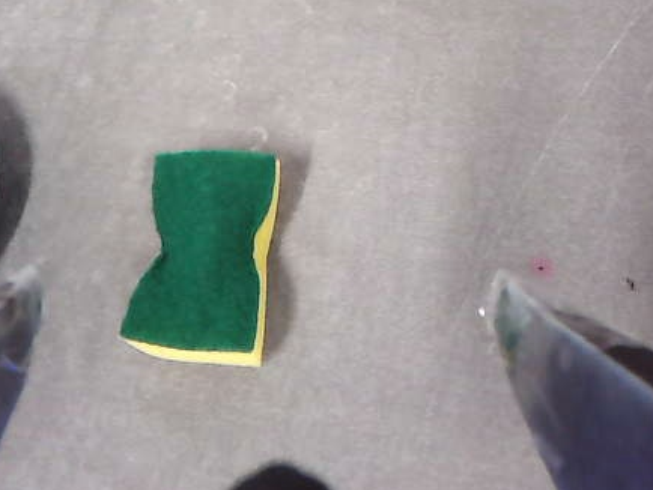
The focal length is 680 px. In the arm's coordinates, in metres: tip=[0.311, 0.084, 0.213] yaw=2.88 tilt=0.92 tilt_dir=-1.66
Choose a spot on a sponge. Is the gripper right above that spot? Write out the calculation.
Sponge: pixel (199, 304)
Where the gripper would land: (365, 441)
Error right in the image ≈ -0.069 m
Error up in the image ≈ 0.056 m
Image right, in the arm's axes = (cos(yaw), sin(yaw)) = (cos(2.88), sin(2.88)) = (-0.966, 0.259)
Image up, in the arm's axes = (-sin(yaw), cos(yaw)) = (-0.259, -0.966)
Move = error right × image right + error up × image up = -0.069 × (-0.966, 0.259) + 0.056 × (-0.259, -0.966) = (0.052, -0.072) m
Goal = tip + move = (0.311, 0.084) + (0.052, -0.072) = (0.363, 0.012) m
Length of the move = √(0.052² + (-0.072)²) = 0.089 m
Lined up (within 0.02 m)? 0.089 ≥ 0.02, so no
